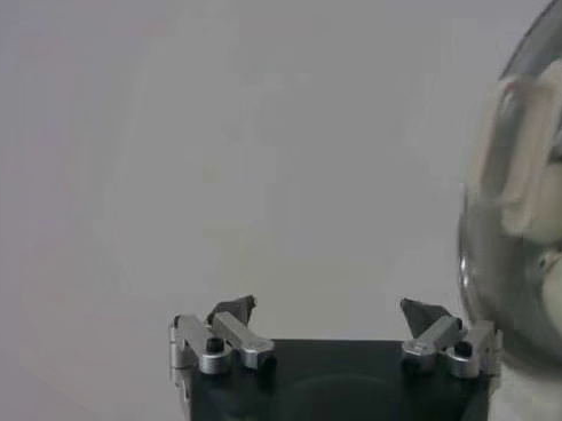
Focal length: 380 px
Give me the range from the camera to the spot at pixel (x=283, y=134). Use m. Number only. 0.56
How far is the spot at pixel (x=321, y=300) from where the picture was taken (m)? Number only. 0.58
how far is the spot at pixel (x=107, y=37) from the spot at pixel (x=327, y=153) in real life
Use m. Number only. 0.38
What's the camera depth reading for the spot at pixel (x=0, y=193) (m)? Number only. 0.62
Under 0.8 meters from the camera, the spot at pixel (x=327, y=153)? True or false? true
Depth to the spot at pixel (x=107, y=37), please. Use m. Number only. 0.59
